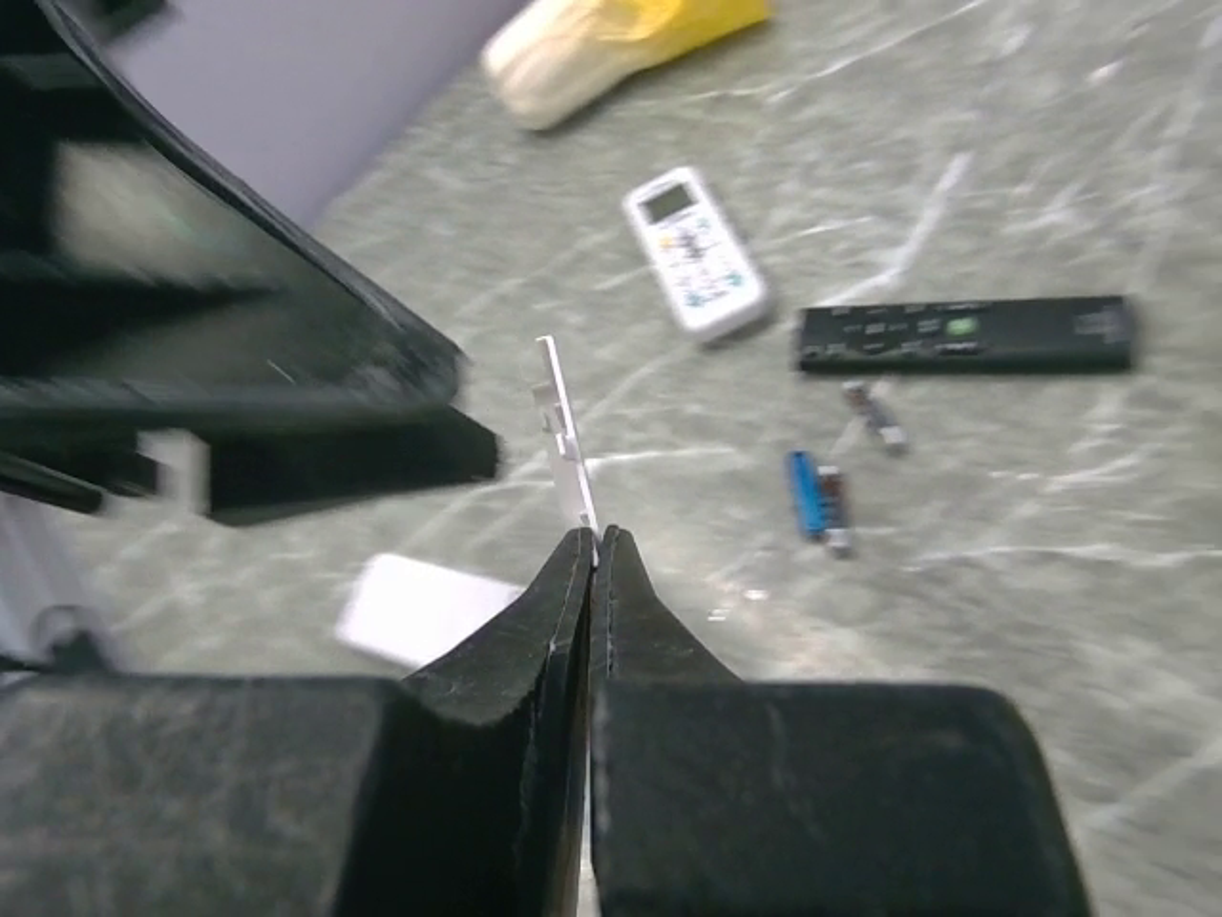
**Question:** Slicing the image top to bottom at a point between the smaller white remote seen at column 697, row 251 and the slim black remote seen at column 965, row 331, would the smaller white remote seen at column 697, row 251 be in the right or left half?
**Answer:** left

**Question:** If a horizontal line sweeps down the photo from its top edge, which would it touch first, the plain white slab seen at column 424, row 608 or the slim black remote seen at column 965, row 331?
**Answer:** the slim black remote

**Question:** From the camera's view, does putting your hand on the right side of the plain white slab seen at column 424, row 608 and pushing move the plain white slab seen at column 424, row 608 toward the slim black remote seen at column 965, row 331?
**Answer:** no

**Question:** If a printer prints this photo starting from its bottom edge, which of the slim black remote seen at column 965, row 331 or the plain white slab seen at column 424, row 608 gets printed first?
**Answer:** the plain white slab

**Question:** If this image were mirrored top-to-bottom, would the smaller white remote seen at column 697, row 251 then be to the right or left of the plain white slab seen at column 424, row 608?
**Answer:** right

